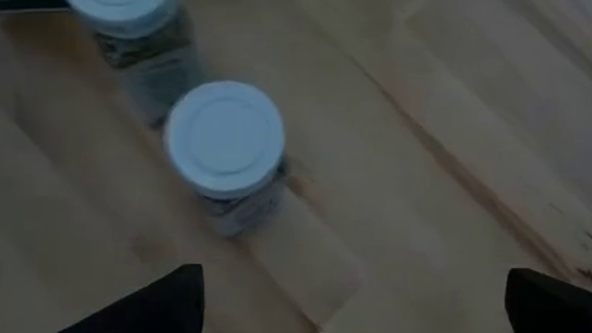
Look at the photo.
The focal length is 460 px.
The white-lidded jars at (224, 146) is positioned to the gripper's left.
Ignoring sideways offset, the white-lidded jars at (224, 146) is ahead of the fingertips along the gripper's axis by 3.0 in.
